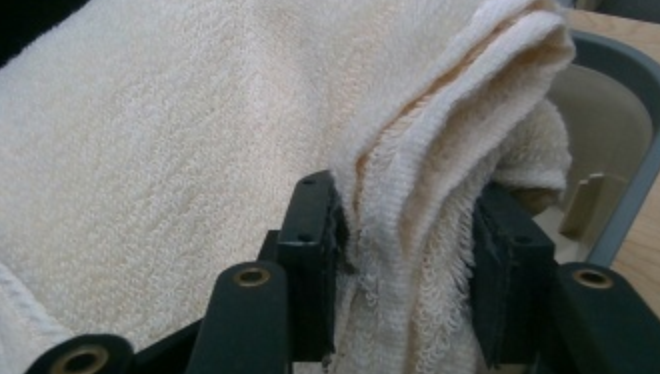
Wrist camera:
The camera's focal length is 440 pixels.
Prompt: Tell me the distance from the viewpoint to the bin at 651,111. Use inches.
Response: 5.1 inches

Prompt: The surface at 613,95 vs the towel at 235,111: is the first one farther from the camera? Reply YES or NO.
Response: YES

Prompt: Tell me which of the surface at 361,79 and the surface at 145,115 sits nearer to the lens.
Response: the surface at 361,79

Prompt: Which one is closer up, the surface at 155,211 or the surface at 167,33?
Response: the surface at 155,211

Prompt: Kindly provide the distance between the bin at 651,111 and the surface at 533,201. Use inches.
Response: 2.8 inches

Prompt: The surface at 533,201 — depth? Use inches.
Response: 3.8 inches

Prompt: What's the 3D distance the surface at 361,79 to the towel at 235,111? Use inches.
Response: 1.4 inches

